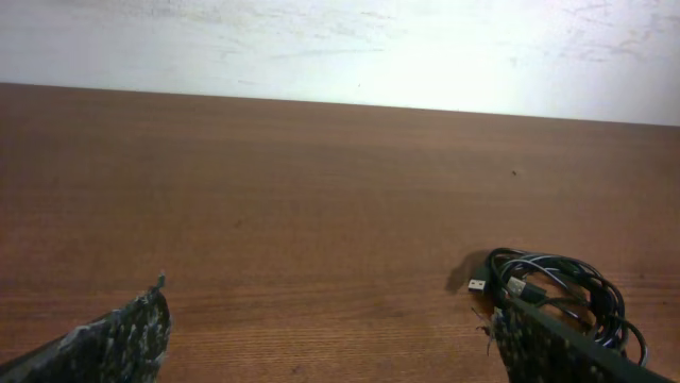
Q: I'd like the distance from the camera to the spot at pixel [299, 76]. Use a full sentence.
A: The depth of the spot at pixel [299, 76] is 566 mm.
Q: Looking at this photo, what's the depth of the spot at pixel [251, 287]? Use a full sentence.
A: The distance from the camera to the spot at pixel [251, 287] comes out to 272 mm.
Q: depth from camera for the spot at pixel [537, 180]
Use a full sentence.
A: Measured from the camera, the spot at pixel [537, 180] is 465 mm away.
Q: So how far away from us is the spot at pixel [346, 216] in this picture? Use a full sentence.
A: From the viewpoint of this photo, the spot at pixel [346, 216] is 357 mm away.
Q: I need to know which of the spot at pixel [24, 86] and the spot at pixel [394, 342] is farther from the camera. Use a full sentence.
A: Comparing the spot at pixel [24, 86] with the spot at pixel [394, 342], the object at greater depth is the spot at pixel [24, 86].
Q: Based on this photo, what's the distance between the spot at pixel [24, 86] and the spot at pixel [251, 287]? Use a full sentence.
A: The estimated distance from the spot at pixel [251, 287] to the spot at pixel [24, 86] is 522 mm.
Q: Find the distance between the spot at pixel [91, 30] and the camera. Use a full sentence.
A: The spot at pixel [91, 30] sits 491 mm from the camera.
